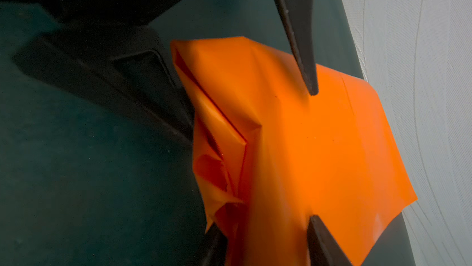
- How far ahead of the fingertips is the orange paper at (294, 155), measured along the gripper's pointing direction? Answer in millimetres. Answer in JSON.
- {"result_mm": 20}
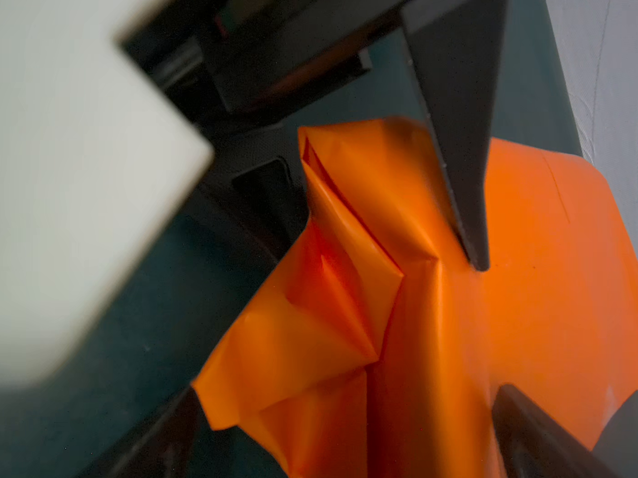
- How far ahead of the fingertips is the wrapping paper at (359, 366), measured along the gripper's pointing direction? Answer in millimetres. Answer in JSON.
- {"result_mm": 11}
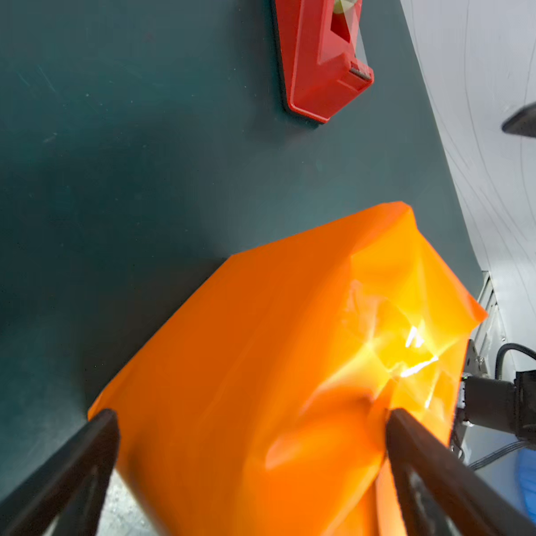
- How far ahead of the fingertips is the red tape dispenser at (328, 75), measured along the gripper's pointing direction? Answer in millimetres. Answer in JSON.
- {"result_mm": 231}
